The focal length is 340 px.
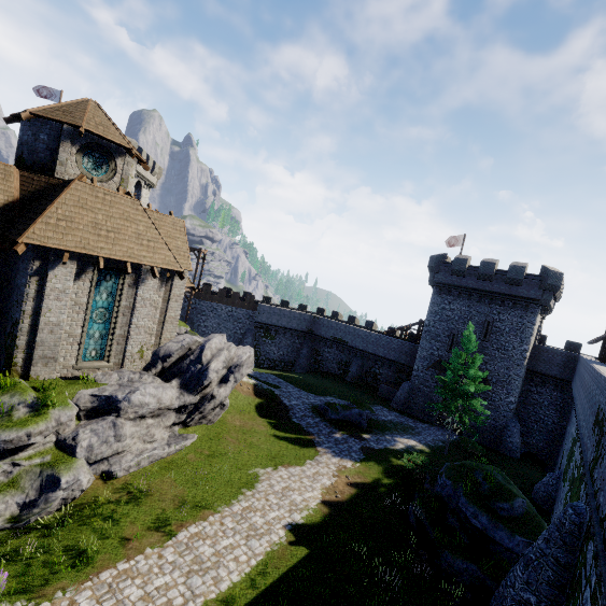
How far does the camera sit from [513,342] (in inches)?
1224

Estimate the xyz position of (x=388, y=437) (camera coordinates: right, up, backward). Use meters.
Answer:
(7.04, -11.10, -27.89)

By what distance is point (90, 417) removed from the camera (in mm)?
15890

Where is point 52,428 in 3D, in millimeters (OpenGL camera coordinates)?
(-9724, -4931, -13847)

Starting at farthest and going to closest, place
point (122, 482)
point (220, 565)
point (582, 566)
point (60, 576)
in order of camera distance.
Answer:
point (122, 482), point (220, 565), point (60, 576), point (582, 566)

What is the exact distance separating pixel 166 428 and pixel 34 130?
648 inches

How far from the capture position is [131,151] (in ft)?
64.2

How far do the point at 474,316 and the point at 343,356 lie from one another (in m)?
18.2

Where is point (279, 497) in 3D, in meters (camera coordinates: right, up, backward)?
(-1.16, -9.89, -17.40)

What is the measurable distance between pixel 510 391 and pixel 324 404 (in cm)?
1735

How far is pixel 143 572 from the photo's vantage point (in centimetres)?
1199

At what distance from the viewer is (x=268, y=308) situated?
48.7 metres

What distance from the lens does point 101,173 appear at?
770 inches

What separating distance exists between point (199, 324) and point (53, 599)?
128 ft

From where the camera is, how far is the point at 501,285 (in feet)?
104

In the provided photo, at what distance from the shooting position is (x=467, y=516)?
15.7 meters

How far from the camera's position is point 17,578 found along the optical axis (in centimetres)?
1093

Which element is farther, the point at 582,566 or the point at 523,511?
the point at 523,511

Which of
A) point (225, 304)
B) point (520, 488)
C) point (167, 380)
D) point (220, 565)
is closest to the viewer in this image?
point (220, 565)

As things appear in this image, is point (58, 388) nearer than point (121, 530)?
No

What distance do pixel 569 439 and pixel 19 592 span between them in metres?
30.2

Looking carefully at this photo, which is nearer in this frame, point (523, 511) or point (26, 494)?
point (26, 494)

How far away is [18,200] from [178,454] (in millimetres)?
14459
